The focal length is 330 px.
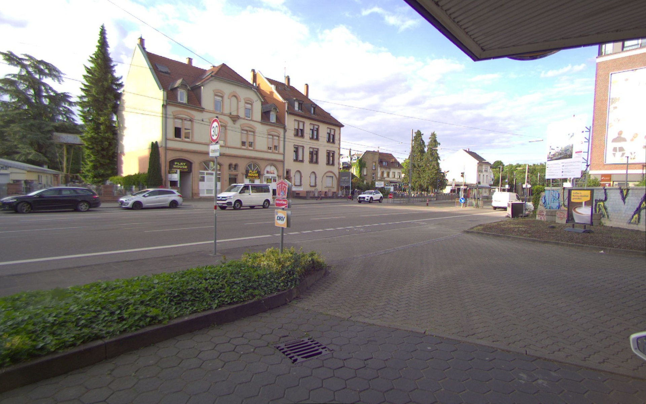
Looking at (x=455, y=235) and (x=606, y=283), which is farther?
(x=455, y=235)

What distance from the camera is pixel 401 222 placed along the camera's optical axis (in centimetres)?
1798

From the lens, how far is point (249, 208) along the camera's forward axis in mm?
23971

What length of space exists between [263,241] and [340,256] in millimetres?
2939

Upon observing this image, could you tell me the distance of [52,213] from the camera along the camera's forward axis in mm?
17295

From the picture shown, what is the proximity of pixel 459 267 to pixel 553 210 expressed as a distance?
13.9m

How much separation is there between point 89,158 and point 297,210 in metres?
30.8

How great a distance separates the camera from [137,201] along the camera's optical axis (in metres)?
24.1

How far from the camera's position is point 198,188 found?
1419 inches

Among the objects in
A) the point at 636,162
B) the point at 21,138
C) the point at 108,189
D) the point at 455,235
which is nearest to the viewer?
the point at 455,235

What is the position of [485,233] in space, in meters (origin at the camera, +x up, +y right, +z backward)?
(-1.06, 6.08, -12.57)

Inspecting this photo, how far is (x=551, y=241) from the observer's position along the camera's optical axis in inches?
395

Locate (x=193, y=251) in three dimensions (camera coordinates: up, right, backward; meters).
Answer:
(-1.16, -3.36, -8.46)

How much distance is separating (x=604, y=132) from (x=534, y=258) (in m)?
33.9

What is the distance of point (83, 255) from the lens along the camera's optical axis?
806 cm

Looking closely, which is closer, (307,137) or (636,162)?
(636,162)

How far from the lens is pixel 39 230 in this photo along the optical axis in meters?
11.1

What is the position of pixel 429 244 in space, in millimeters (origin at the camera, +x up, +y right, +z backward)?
(-1209, 3256, -10368)

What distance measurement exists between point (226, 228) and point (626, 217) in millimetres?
17280

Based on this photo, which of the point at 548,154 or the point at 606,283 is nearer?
the point at 606,283

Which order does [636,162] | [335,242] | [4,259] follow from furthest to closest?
[636,162] > [335,242] > [4,259]

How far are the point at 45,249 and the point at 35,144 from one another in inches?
2985

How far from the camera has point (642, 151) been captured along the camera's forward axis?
99.3 ft
